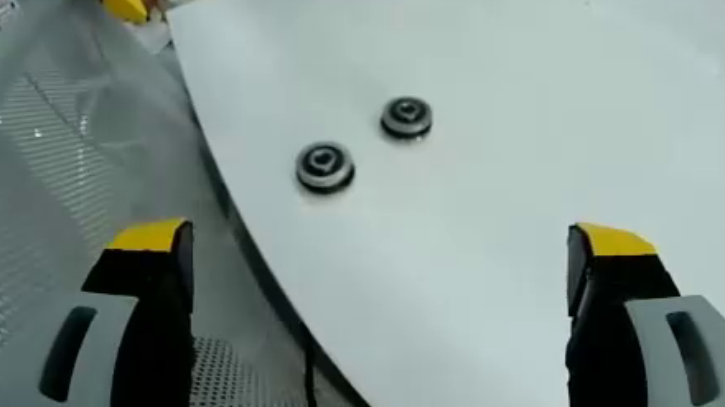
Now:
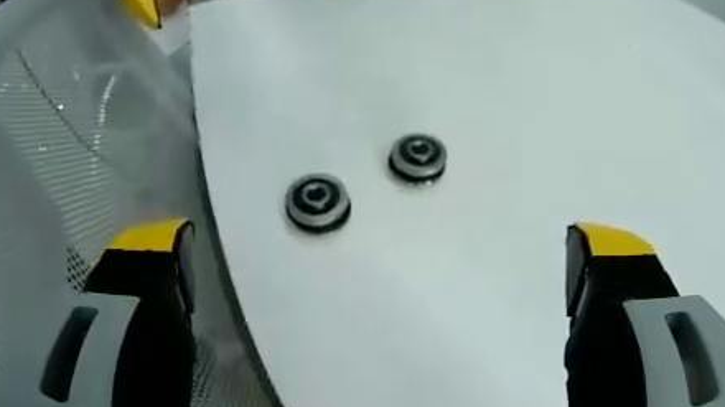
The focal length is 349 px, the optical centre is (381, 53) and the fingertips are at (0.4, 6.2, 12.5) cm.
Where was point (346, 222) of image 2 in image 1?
[352, 181]
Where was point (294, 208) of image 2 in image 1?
[303, 172]
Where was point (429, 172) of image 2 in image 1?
[417, 128]
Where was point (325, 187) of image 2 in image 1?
[330, 152]
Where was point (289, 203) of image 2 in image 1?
[299, 168]
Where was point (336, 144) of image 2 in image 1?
[330, 111]
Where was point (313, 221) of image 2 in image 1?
[322, 183]
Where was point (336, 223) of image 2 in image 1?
[343, 182]
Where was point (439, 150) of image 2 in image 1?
[424, 109]
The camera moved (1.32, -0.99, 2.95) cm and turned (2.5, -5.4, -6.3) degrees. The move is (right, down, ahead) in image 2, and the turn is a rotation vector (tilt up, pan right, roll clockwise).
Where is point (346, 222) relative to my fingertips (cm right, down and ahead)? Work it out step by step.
Match in image 1: (352, 181)
Lens distortion: too large to triangulate
Depth ≈ 21.5 cm
Right of the camera ≈ -2.4 cm
Down from the camera ≈ 11.4 cm
From the fingertips = (right, down, depth) - fingertips = (-2.4, 11.4, 21.5) - (0.4, 6.2, 12.5) = (-2.8, 5.2, 9.0) cm
Would closing now pinch that exact spot? no
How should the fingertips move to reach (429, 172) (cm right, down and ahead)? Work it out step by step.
Match in image 1: (417, 128)
Lens distortion: too large to triangulate
Depth ≈ 23.7 cm
Right of the camera ≈ 3.4 cm
Down from the camera ≈ 8.4 cm
From the fingertips = (right, down, depth) - fingertips = (3.4, 8.4, 23.7) - (0.4, 6.2, 12.5) = (3.0, 2.2, 11.2) cm
Would closing now pinch that exact spot? no
